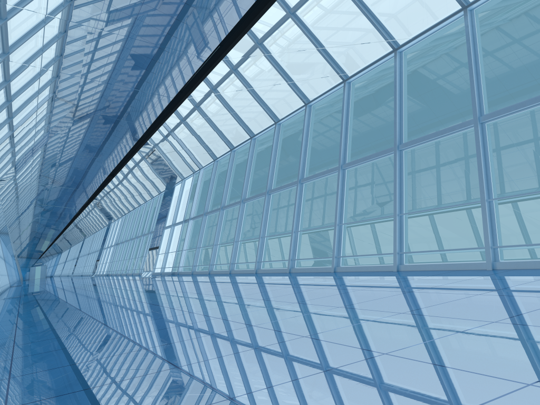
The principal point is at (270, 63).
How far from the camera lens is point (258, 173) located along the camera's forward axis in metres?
38.0

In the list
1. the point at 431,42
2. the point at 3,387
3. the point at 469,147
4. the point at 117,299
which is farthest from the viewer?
the point at 431,42

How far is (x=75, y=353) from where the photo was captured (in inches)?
157

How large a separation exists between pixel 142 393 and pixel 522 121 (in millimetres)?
60011

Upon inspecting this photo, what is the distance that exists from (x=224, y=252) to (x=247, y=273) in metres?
21.5

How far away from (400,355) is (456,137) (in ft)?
175

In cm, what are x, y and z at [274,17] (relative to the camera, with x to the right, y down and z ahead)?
(6, -64, 620)

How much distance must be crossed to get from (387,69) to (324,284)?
4722 cm

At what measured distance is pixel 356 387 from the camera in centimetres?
217

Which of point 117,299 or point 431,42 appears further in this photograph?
point 431,42

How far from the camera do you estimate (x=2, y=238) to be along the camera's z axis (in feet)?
57.1

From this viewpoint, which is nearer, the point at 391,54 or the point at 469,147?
the point at 391,54

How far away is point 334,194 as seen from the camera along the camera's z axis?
40530 millimetres

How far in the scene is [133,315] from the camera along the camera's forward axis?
631 centimetres

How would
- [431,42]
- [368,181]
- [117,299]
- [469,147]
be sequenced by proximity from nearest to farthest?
[117,299]
[368,181]
[469,147]
[431,42]

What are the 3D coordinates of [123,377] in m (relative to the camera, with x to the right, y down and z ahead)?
(-0.97, 2.07, 2.94)

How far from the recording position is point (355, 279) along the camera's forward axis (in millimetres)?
7400

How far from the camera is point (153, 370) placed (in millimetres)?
3012

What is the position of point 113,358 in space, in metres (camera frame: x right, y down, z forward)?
(-1.25, 2.36, 3.56)

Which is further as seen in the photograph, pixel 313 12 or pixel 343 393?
pixel 313 12

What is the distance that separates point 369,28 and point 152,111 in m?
4.83

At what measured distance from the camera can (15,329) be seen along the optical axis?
6472 mm

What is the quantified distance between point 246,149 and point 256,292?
1300 inches
